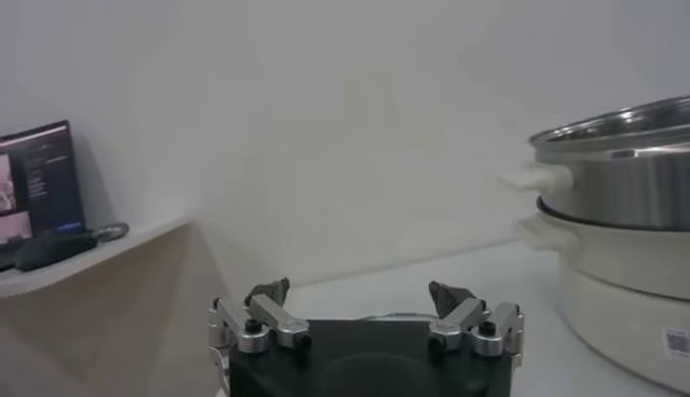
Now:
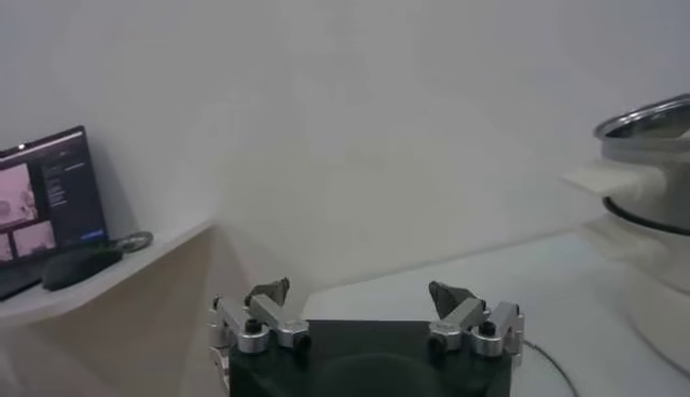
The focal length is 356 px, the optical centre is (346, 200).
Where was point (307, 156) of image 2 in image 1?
[284, 159]
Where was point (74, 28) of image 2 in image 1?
[66, 27]
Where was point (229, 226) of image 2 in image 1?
[205, 223]
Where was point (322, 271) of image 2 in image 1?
[294, 270]
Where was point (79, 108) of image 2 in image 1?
[65, 103]
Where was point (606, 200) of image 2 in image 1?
[539, 200]
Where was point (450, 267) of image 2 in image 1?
[414, 268]
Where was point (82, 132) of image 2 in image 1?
[66, 126]
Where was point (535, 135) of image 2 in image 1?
[495, 148]
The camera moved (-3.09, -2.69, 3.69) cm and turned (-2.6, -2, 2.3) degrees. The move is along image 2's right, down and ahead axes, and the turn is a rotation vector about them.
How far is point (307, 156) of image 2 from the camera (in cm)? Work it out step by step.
Match in image 1: (284, 159)
Lens distortion: small
Without the rotation = (284, 159) rotated by (2.6, 2, -2.3) degrees = (294, 145)
Shift in x = 294 − 307 = -13 px
Pixels from centre = 294 − 346 = -52 px
Depth = (focal length × move right − pixels from centre × move ahead) / shift = (356 × (-3.09) − (-52) × 3.69) / (-13) = (-1100.04 − (-191.88)) / (-13) = -908.16 / (-13) = 69.9 cm
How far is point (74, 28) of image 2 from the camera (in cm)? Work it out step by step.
Match in image 1: (66, 27)
Lens distortion: small
Without the rotation = (66, 27) rotated by (2.6, 2, -2.3) degrees = (73, 23)
Shift in y = 23 − 28 = -5 px, too small to triangulate
Depth ≈ 69.1 cm
